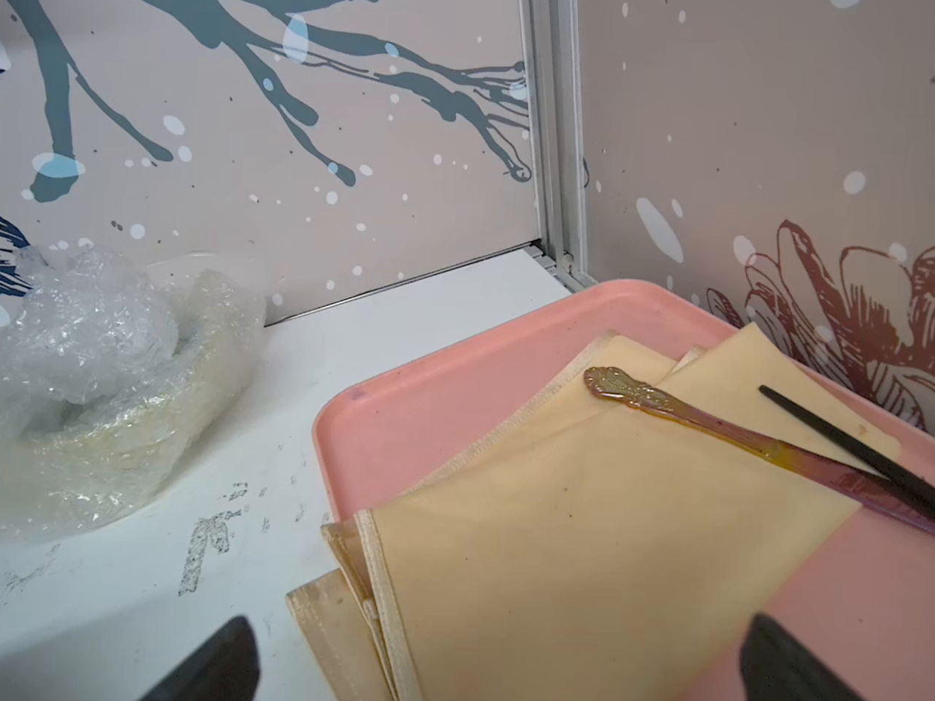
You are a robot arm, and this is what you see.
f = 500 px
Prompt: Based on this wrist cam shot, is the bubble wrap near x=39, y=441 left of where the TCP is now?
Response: yes

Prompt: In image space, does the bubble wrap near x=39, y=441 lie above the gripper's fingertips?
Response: yes

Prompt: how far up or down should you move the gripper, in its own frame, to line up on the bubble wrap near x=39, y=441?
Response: 2.1 inches down

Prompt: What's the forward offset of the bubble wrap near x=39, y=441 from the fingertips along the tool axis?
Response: roughly 5.3 inches

